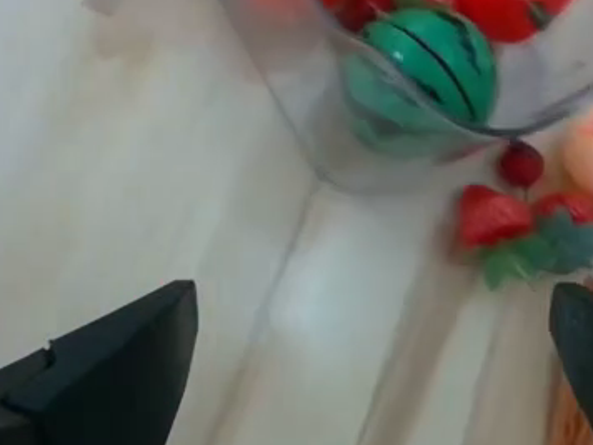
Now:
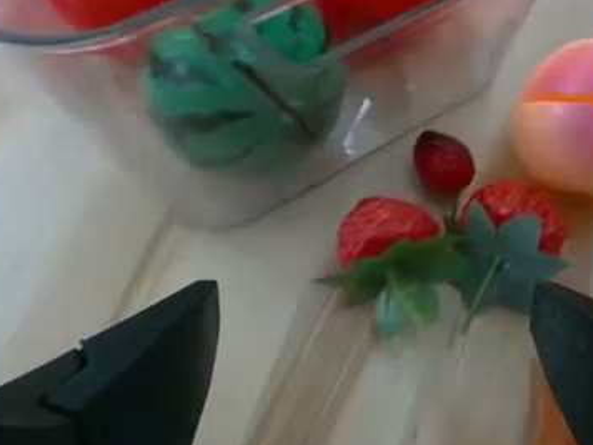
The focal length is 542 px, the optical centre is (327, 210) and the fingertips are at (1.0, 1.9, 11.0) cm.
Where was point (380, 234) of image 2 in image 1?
[509, 223]
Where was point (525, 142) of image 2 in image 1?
[580, 161]
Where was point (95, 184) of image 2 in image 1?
[254, 137]
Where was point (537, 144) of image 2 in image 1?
[592, 167]
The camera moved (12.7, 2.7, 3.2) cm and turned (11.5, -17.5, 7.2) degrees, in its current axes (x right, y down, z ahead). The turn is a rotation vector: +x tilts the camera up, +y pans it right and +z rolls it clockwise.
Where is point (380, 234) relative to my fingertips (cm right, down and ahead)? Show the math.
Same point in image 1: (509, 223)
Lens distortion: small
With the camera's turn undone = (509, 223) rotated by (-11.5, 17.5, -7.2) degrees = (737, 307)
Parallax in x = 737 − 380 = 357 px
Pixels from centre = 737 − 327 = 410 px
Depth = (focal length × move right − pixels from centre × move ahead) / parallax = (542 × 12.7 − 410 × 3.2) / 357 = (6883.4 − 1312) / 357 = 5571.4 / 357 = 15.6 cm
Right of the camera = (x − centre x) × depth / focal length = (380 − 327) × 15.6 / 542 = 1.5 cm
Down from the camera = (y − centre y) × depth / focal length = (234 − 210) × 15.6 / 542 = 0.7 cm
From the fingertips = (right, down, depth) − fingertips = (1.5, 0.7, 15.6) − (1.0, 1.9, 11.0) = (0.5, -1.2, 4.6) cm
Is that point where the fingertips would close? no
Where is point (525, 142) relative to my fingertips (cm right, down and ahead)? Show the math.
Same point in image 1: (580, 161)
Lens distortion: small
With the camera's turn undone = (580, 161) rotated by (-11.5, 17.5, -7.2) degrees = (818, 222)
Parallax in x = 818 − 525 = 293 px
Pixels from centre = 818 − 327 = 491 px
Depth = (focal length × move right − pixels from centre × move ahead) / parallax = (542 × 12.7 − 491 × 3.2) / 293 = (6883.4 − 1571.2) / 293 = 5312.2 / 293 = 18.1 cm
Right of the camera = (x − centre x) × depth / focal length = (525 − 327) × 18.1 / 542 = 6.6 cm
Down from the camera = (y − centre y) × depth / focal length = (142 − 210) × 18.1 / 542 = -2.3 cm
From the fingertips = (right, down, depth) − fingertips = (6.6, -2.3, 18.1) − (1.0, 1.9, 11.0) = (5.6, -4.2, 7.1) cm
Is that point where the fingertips would close? no
